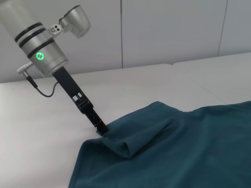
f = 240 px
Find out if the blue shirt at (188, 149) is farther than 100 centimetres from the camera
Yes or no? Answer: No.
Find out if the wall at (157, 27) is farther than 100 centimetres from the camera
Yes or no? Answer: No.
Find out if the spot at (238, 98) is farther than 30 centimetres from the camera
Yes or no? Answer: Yes.
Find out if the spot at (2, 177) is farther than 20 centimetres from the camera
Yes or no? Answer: Yes.
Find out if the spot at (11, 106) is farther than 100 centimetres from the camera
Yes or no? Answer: No.
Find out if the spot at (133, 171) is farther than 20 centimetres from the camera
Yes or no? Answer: Yes.
